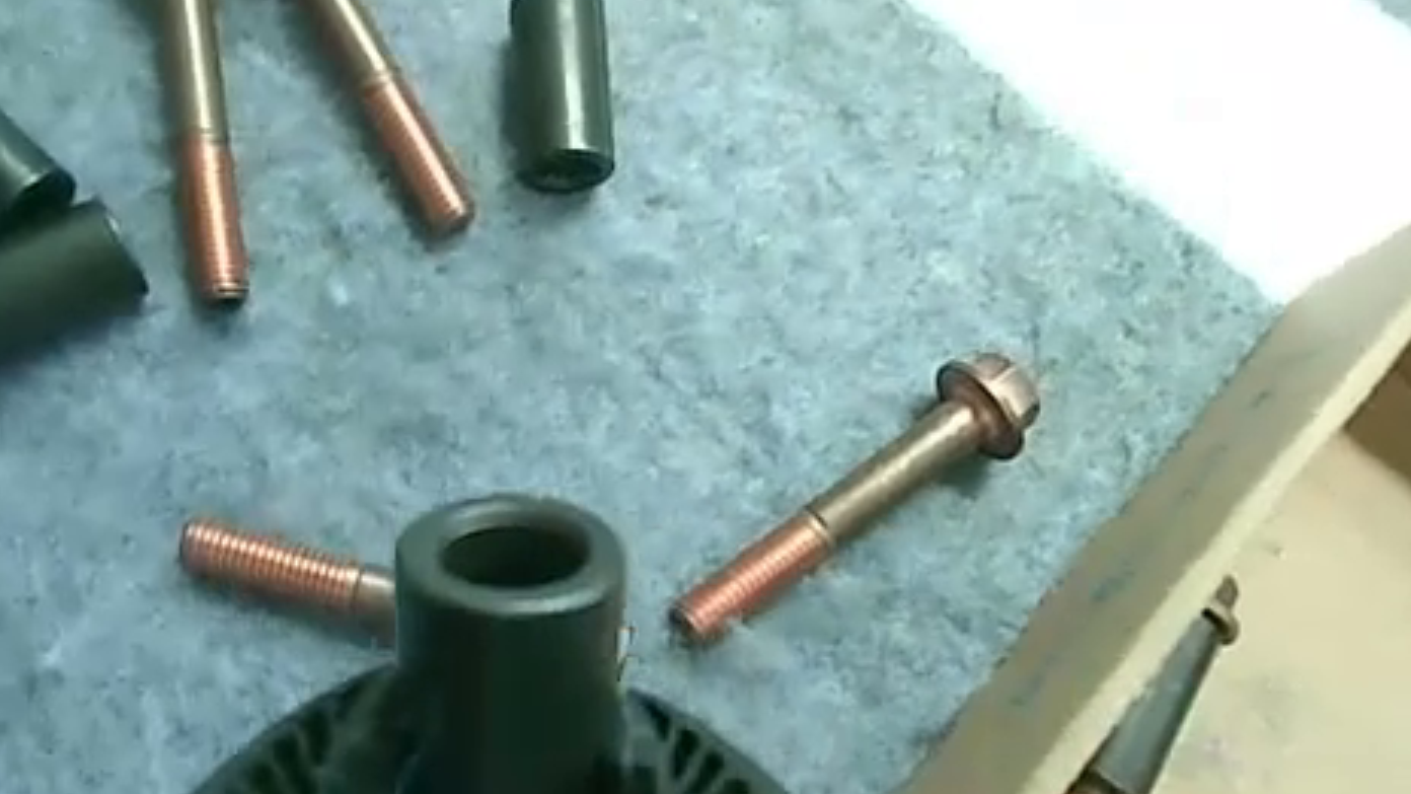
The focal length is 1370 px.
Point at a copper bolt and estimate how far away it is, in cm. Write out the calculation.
Position in the image: (989, 403)
Opposite edges: (741, 620), (1022, 372)
Size in pixels = √((1022 − 741)² + (620 − 372)²) = 375 px
Real size ≈ 6.6 cm
Distance from the camera = focal length × real size / size in pixels = 1370 × 6.6 / 375 = 24.1 cm
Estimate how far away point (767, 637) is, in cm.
23.8
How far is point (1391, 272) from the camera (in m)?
0.23
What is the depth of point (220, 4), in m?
0.25
